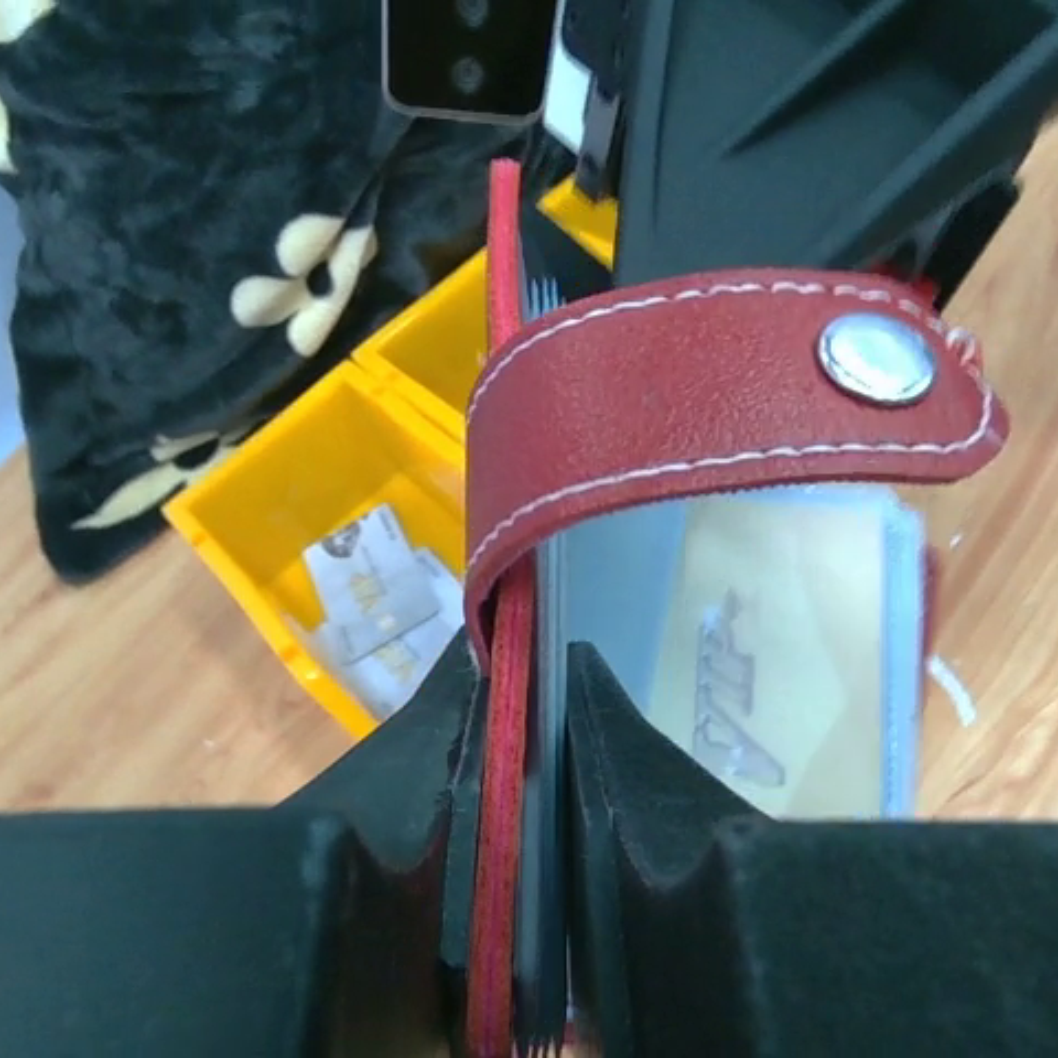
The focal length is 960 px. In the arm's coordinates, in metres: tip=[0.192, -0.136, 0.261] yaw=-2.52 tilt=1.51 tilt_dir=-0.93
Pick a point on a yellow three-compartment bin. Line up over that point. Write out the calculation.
Yellow three-compartment bin: pixel (360, 446)
Where the gripper would land: (741, 986)
Error right in the image ≈ -0.167 m
Error up in the image ≈ 0.263 m
Image right, in the arm's axes = (cos(yaw), sin(yaw)) = (cos(-2.52), sin(-2.52)) = (-0.813, -0.582)
Image up, in the arm's axes = (-sin(yaw), cos(yaw)) = (0.582, -0.813)
Move = error right × image right + error up × image up = -0.167 × (-0.813, -0.582) + 0.263 × (0.582, -0.813) = (0.289, -0.117) m
New position = tip + move = (0.192, -0.136) + (0.289, -0.117) = (0.481, -0.253) m
Distance to move = √(0.289² + (-0.117)²) = 0.312 m
Lined up before moving (within 0.02 m)? 0.312 ≥ 0.02, so no
